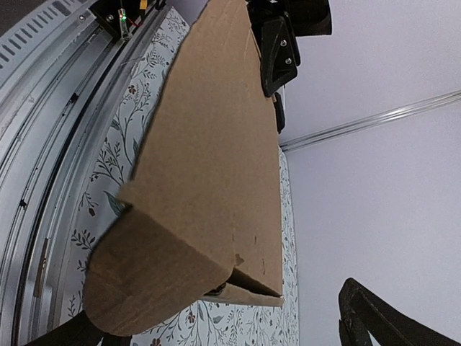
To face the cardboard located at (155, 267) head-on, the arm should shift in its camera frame up.
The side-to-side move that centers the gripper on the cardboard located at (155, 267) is 1.8 cm left.
